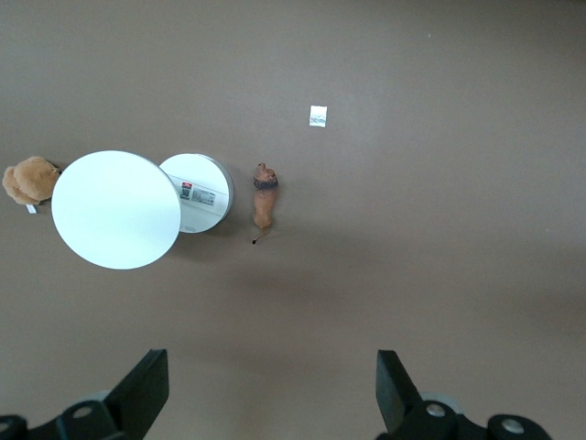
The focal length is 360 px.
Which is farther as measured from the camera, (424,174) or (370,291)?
(370,291)

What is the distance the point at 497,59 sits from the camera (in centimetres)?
51.3

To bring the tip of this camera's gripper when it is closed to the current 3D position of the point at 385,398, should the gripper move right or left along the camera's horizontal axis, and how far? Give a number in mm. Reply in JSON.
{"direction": "right", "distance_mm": 44}

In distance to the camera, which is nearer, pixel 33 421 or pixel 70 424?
pixel 70 424

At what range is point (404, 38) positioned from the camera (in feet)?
1.671

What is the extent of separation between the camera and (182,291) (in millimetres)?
583

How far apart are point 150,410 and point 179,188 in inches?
16.86

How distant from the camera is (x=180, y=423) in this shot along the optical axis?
629mm

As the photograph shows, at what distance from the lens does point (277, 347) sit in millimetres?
600

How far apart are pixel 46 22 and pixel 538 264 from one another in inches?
32.95

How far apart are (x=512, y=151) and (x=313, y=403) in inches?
20.71

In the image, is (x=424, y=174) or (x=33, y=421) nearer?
(x=424, y=174)

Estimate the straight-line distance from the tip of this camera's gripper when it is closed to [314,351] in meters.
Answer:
0.464

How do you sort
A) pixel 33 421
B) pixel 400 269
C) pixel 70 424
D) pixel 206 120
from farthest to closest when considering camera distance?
pixel 33 421 → pixel 400 269 → pixel 206 120 → pixel 70 424

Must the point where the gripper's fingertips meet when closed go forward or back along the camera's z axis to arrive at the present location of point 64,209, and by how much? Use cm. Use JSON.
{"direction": "forward", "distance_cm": 16.4}

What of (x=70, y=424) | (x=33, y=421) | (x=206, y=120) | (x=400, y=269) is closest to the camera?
(x=70, y=424)

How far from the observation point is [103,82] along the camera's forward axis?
525mm

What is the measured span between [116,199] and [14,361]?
1.632 feet

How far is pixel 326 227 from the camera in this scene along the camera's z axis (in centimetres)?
56.2

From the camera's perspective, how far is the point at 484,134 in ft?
1.748

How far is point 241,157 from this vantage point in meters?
0.543

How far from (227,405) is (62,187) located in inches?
18.56

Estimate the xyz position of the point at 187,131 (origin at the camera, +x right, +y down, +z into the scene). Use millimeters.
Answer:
(-165, -140, 537)

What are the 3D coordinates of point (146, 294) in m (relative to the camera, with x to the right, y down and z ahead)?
(-0.247, 0.117, 0.585)

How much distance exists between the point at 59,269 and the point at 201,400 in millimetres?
328

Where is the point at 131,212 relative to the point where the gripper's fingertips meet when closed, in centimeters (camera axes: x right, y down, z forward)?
(-14.7, -7.4, 17.3)

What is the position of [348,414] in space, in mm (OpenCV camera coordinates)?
(93, 336, 622)
